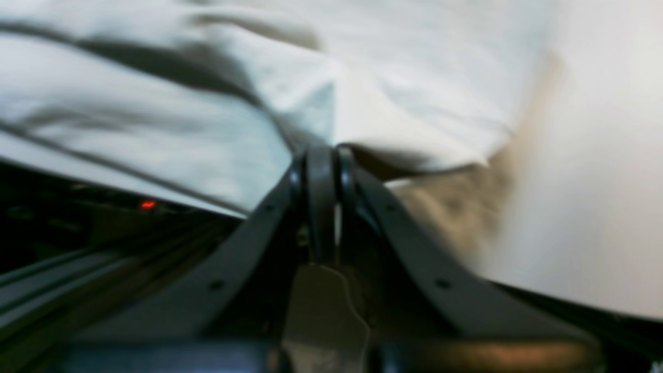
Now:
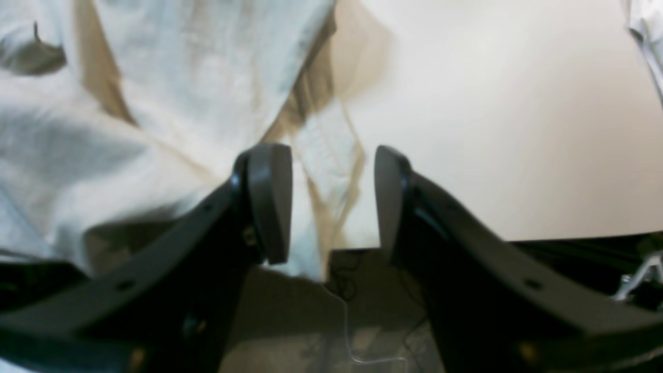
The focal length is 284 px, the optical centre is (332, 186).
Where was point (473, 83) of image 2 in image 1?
[611, 163]
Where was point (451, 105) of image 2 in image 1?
[589, 178]
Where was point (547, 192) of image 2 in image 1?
[653, 277]
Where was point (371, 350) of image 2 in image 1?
out of view
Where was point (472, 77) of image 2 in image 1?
[612, 158]
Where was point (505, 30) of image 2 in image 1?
[648, 124]
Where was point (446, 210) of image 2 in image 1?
on the gripper
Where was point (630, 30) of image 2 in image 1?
out of view
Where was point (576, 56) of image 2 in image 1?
out of view
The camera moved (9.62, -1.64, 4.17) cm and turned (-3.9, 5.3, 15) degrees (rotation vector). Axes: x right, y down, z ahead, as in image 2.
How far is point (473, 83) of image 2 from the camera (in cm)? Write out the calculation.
Same point in image 1: (611, 163)
Lens distortion: small
Without the rotation = (611, 163) rotated by (3.9, -5.3, -15) degrees = (551, 82)
Shift in x = 551 - 473 = 78 px
Pixels from centre = 551 - 332 = 219 px
Depth = (focal length * move right - pixels from centre * move ahead) / shift = (284 * 9.62 - 219 * 4.17) / 78 = (2732.08 - 913.23) / 78 = 1818.85 / 78 = 23.3 cm
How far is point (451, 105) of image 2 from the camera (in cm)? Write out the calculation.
Same point in image 1: (589, 178)
Lens distortion: small
Without the rotation = (589, 178) rotated by (3.9, -5.3, -15) degrees = (535, 101)
Shift in x = 535 - 451 = 84 px
Pixels from centre = 535 - 332 = 203 px
Depth = (focal length * move right - pixels from centre * move ahead) / shift = (284 * 9.62 - 203 * 4.17) / 84 = (2732.08 - 846.51) / 84 = 1885.57 / 84 = 22.4 cm
